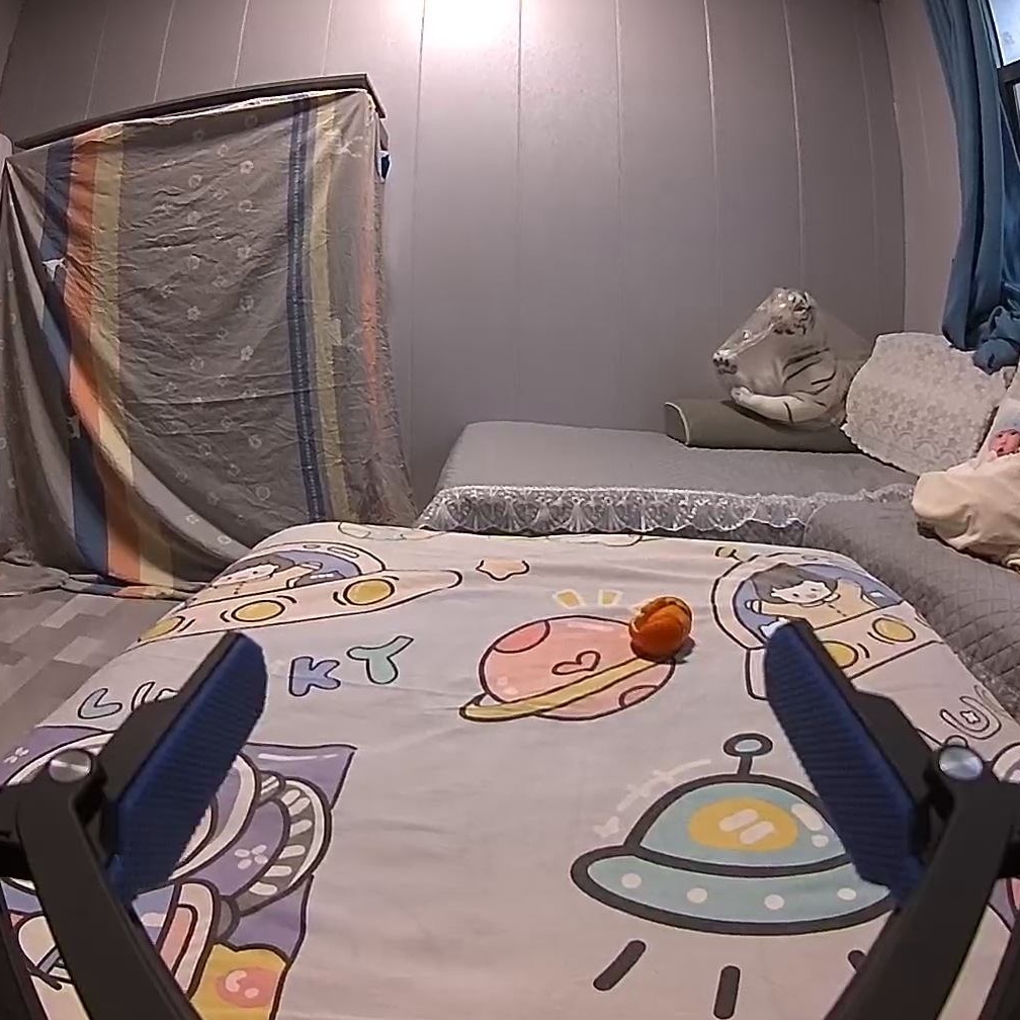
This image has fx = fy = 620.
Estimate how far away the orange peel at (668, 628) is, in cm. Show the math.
True span: about 5.2 cm
Endpoints: (627, 628), (691, 628)
Span in the image = 691 - 627 = 64 px
Distance = focal length * true span / span in the image = 620 * 5.2 / 64 = 50.4 cm
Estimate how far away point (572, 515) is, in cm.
145.4
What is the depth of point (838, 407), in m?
2.179
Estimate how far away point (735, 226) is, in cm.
227.1
